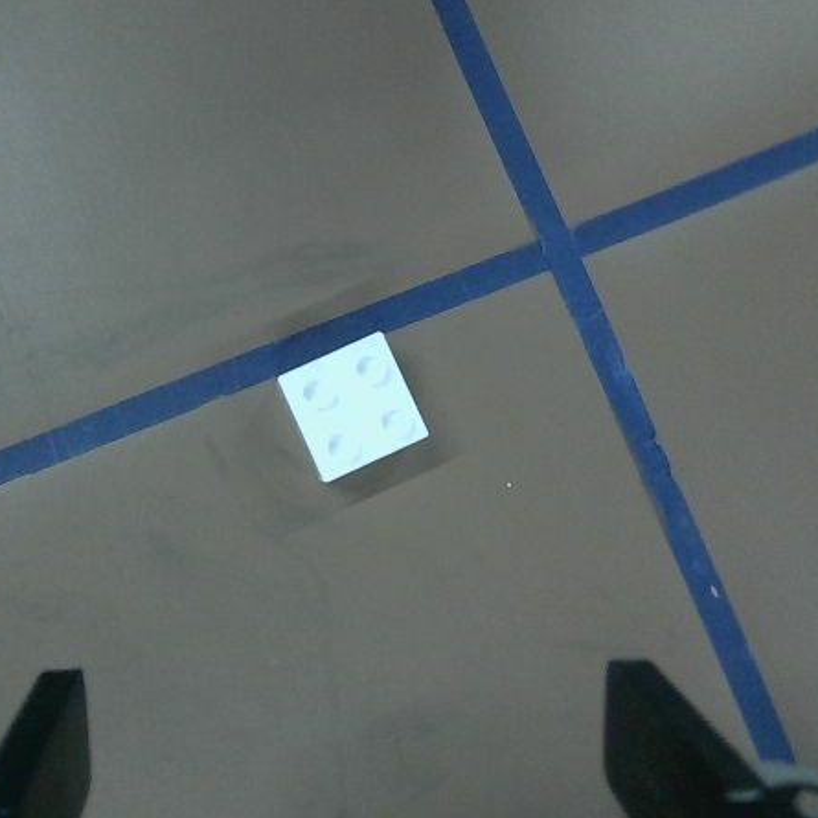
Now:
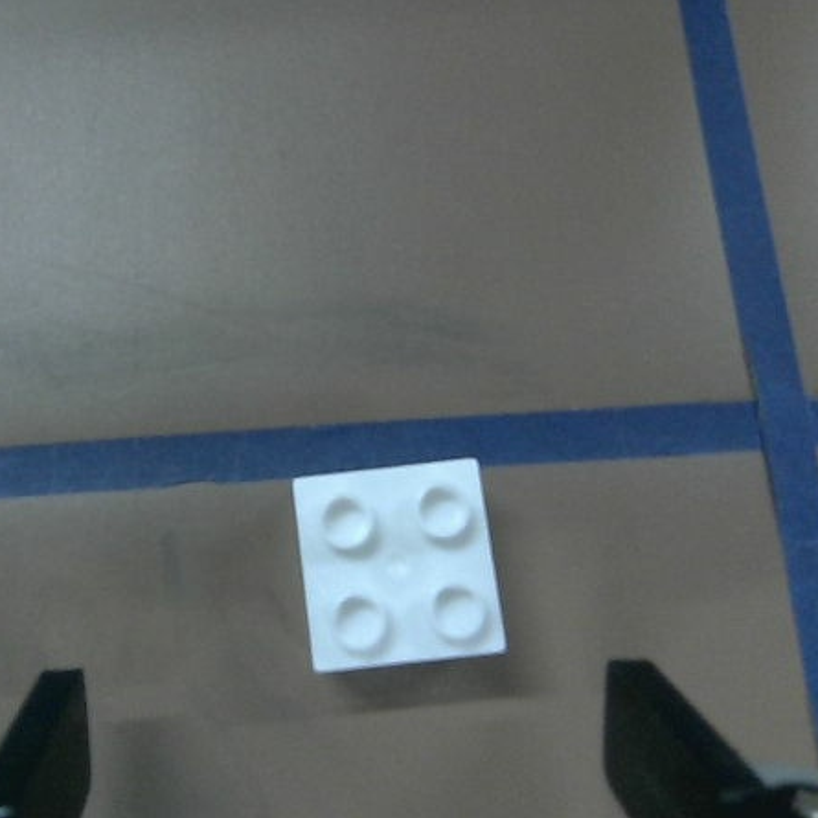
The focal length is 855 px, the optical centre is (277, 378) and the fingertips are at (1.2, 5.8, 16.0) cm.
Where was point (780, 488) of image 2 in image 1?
[566, 289]
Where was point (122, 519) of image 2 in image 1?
[175, 437]
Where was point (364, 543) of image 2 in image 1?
[331, 401]
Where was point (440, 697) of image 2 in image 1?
[399, 478]
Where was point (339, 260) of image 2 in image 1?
[256, 230]
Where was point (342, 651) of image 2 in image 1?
[337, 467]
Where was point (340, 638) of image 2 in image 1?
[334, 460]
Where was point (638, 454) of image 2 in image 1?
[478, 296]
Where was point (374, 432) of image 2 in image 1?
[315, 333]
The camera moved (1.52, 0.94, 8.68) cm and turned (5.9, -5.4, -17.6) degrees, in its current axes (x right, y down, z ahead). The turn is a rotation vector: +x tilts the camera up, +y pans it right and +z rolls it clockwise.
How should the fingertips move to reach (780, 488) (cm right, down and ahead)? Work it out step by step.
In image 1: (566, 289)
Lens distortion: small
Corrected for the turn = (566, 289) rotated by (-5.9, 5.4, 17.6) degrees = (658, 482)
Parallax in x = 658 - 780 = -122 px
Pixels from centre = 658 - 277 = 381 px
Depth = (focal length * move right - pixels from centre * move ahead) / parallax = (855 * 1.52 - 381 * 8.68) / (-122) = (1299.6 - 3307.08) / (-122) = -2007.48 / (-122) = 16.5 cm
Right of the camera = (x - centre x) * depth / focal length = (780 - 277) * 16.5 / 855 = 9.7 cm
Down from the camera = (y - centre y) * depth / focal length = (488 - 378) * 16.5 / 855 = 2.1 cm
Offset = (right, down, depth) - fingertips = (9.7, 2.1, 16.5) - (1.2, 5.8, 16.0) = (8.5, -3.7, 0.5) cm
Would the fingertips close on that exact spot? no
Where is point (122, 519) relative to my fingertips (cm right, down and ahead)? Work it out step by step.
In image 1: (175, 437)
Lens distortion: small
Corrected for the turn = (175, 437) rotated by (-5.9, 5.4, 17.6) degrees = (228, 503)
Parallax in x = 228 - 122 = 106 px
Pixels from centre = 228 - 277 = -49 px
Depth = (focal length * move right - pixels from centre * move ahead) / parallax = (855 * 1.52 - (-49) * 8.68) / 106 = (1299.6 - (-425.32)) / 106 = 1724.92 / 106 = 16.3 cm
Right of the camera = (x - centre x) * depth / focal length = (122 - 277) * 16.3 / 855 = -3.0 cm
Down from the camera = (y - centre y) * depth / focal length = (519 - 378) * 16.3 / 855 = 2.7 cm
Offset = (right, down, depth) - fingertips = (-3.0, 2.7, 16.3) - (1.2, 5.8, 16.0) = (-4.2, -3.1, 0.3) cm
Would the fingertips close on that exact spot? no
